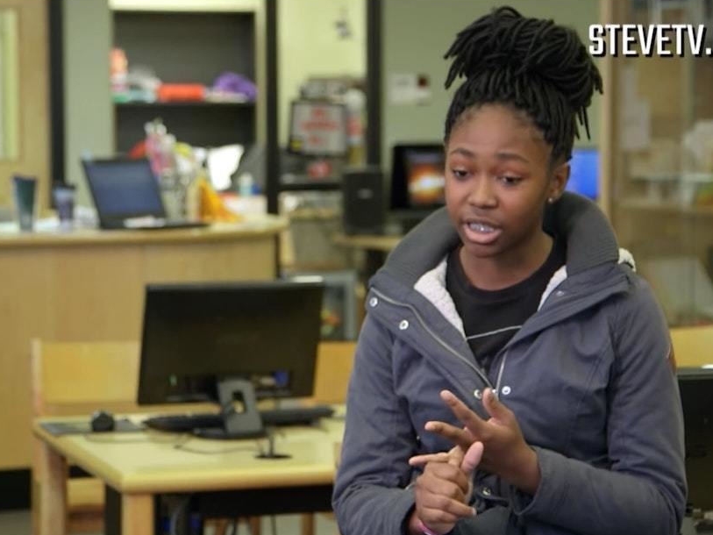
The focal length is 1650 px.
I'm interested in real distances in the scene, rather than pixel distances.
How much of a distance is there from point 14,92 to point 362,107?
2.01m

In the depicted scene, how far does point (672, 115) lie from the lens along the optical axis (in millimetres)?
5876

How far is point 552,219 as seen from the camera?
6.85 feet

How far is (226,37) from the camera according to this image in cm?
1066

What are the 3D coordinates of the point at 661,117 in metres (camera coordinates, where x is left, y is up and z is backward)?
(-1.08, 0.53, -5.88)

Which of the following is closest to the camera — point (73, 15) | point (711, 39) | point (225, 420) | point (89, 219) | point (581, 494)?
point (581, 494)

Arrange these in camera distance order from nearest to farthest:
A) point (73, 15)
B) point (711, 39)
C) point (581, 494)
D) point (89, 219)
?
point (581, 494)
point (711, 39)
point (89, 219)
point (73, 15)

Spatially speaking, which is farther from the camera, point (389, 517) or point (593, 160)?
point (593, 160)

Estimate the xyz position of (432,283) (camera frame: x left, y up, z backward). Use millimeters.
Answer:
(-94, -20, -2036)

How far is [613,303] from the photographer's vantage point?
6.43ft

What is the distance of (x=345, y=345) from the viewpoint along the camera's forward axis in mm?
4519

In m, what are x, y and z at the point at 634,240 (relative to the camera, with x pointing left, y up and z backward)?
(-1.00, 0.10, -5.98)

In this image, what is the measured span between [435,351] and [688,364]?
243 cm

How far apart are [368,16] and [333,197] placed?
109 centimetres

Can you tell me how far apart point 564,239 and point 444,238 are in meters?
0.15

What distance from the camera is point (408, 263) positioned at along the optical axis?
208cm

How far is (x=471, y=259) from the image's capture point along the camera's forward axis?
6.68ft

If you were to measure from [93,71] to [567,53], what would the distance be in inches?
299

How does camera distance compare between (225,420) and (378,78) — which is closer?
(225,420)

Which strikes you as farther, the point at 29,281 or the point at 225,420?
the point at 29,281

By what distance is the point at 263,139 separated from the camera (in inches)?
378

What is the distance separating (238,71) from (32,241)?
4.44 meters

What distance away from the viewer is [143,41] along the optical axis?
34.6 ft
